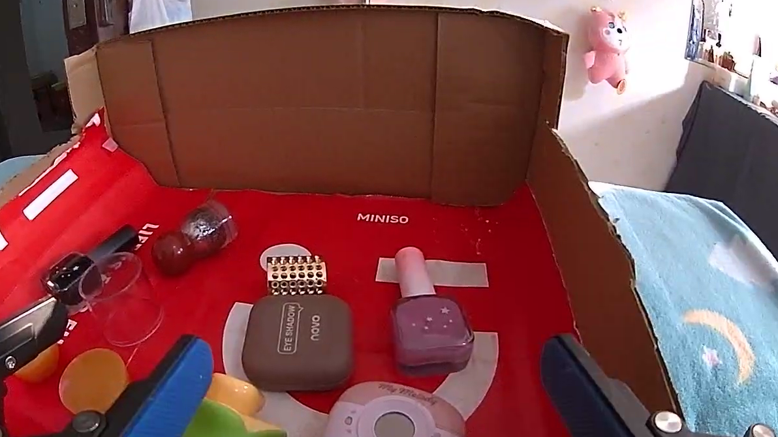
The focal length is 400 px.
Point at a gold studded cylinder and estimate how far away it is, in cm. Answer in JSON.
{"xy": [297, 276], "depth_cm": 19.3}
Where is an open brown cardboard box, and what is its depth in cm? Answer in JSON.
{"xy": [322, 110], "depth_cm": 26.1}
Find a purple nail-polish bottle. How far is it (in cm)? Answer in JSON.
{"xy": [430, 325], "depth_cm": 17.0}
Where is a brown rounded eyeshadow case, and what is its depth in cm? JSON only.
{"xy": [299, 345], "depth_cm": 16.0}
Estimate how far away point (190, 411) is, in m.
0.090
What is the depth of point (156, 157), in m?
0.299
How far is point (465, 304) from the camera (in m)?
0.208
